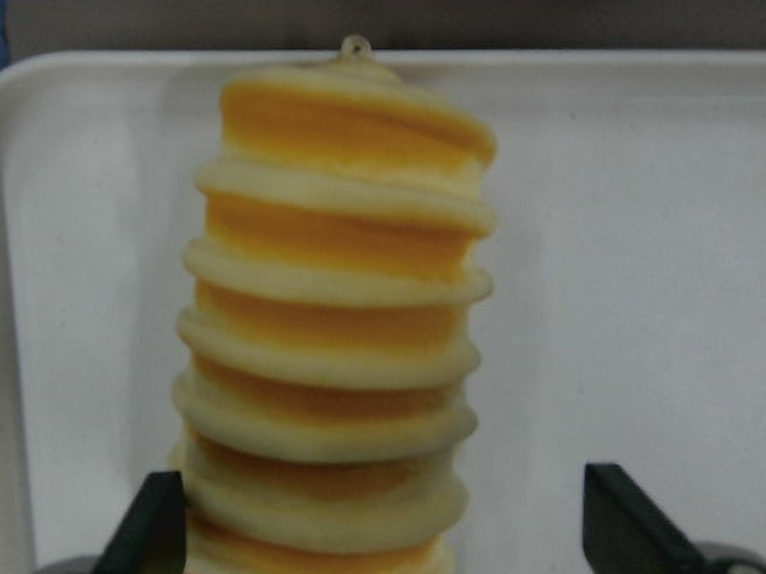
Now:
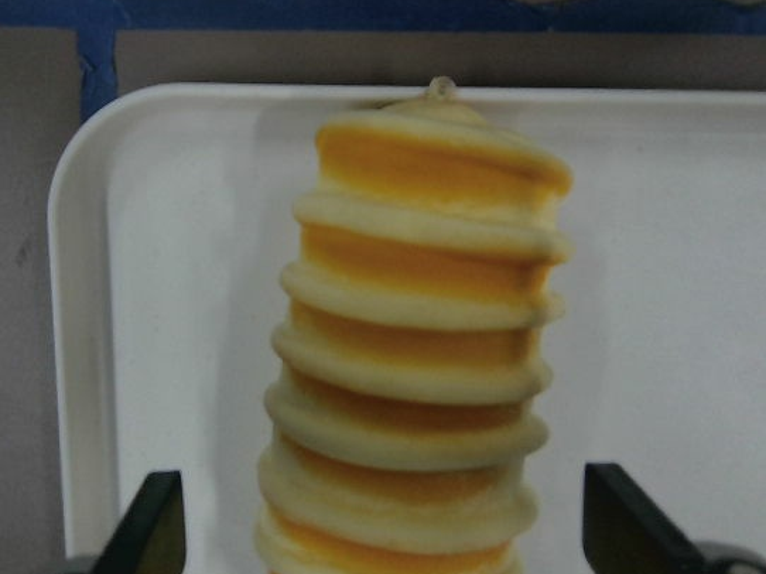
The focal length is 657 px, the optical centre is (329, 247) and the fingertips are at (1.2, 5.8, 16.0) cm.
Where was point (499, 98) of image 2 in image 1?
[419, 60]
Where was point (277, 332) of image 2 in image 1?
[182, 317]
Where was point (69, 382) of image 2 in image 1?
out of view
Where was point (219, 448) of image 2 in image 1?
[135, 449]
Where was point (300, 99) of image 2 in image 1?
[207, 66]
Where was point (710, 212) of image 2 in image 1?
[647, 182]
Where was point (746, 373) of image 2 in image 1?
[691, 352]
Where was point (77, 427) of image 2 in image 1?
out of view
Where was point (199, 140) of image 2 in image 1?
[100, 115]
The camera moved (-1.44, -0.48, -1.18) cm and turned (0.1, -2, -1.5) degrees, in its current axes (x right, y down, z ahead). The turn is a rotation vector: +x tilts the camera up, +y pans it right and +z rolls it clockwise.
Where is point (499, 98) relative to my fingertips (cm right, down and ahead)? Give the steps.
Match in image 1: (419, 60)
Lens distortion: small
With the camera's turn undone = (419, 60) rotated by (-0.1, 2, 1.5) degrees = (447, 63)
Parallax in x = 447 − 499 = -52 px
Pixels from centre = 447 − 329 = 118 px
Depth = (focal length × move right − pixels from centre × move ahead) ÷ parallax = (657 × (-1.44) − 118 × (-1.18)) ÷ (-52) = (-946.08 − (-139.24)) ÷ (-52) = -806.84 ÷ (-52) = 15.5 cm
Right of the camera = (x − centre x) × depth ÷ focal length = (499 − 329) × 15.5 ÷ 657 = 4.0 cm
Down from the camera = (y − centre y) × depth ÷ focal length = (98 − 247) × 15.5 ÷ 657 = -3.5 cm
From the fingertips = (right, down, depth) − fingertips = (4.0, -3.5, 15.5) − (1.2, 5.8, 16.0) = (2.8, -9.3, -0.5) cm
Would the fingertips close on that exact spot? no
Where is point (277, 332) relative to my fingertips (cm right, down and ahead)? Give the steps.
Match in image 1: (182, 317)
Lens distortion: small
With the camera's turn undone = (182, 317) rotated by (-0.1, 2, 1.5) degrees = (204, 314)
Parallax in x = 204 − 277 = -73 px
Pixels from centre = 204 − 329 = -125 px
Depth = (focal length × move right − pixels from centre × move ahead) ÷ parallax = (657 × (-1.44) − (-125) × (-1.18)) ÷ (-73) = (-946.08 − 147.5) ÷ (-73) = -1093.58 ÷ (-73) = 15.0 cm
Right of the camera = (x − centre x) × depth ÷ focal length = (277 − 329) × 15.0 ÷ 657 = -1.2 cm
Down from the camera = (y − centre y) × depth ÷ focal length = (332 − 247) × 15.0 ÷ 657 = 1.9 cm
From the fingertips = (right, down, depth) − fingertips = (-1.2, 1.9, 15.0) − (1.2, 5.8, 16.0) = (-2.4, -3.9, -1.0) cm
Would the fingertips close on that exact spot? no
